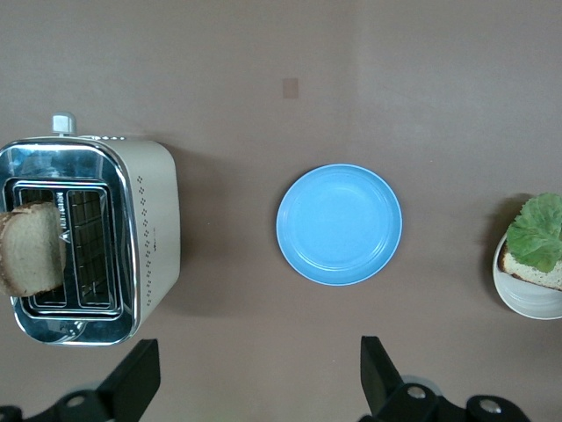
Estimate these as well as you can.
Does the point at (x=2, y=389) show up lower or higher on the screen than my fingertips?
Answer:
In the photo, the point at (x=2, y=389) appears lower than the fingertips.
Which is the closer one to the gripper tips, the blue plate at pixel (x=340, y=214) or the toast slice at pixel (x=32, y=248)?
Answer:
the toast slice
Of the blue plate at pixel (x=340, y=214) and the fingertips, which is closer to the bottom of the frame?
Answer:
The fingertips are nearer the bottom of the frame than the blue plate at pixel (x=340, y=214).
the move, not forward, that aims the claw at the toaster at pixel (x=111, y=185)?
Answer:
That's 7.0 inches to the left and 3.0 inches up.
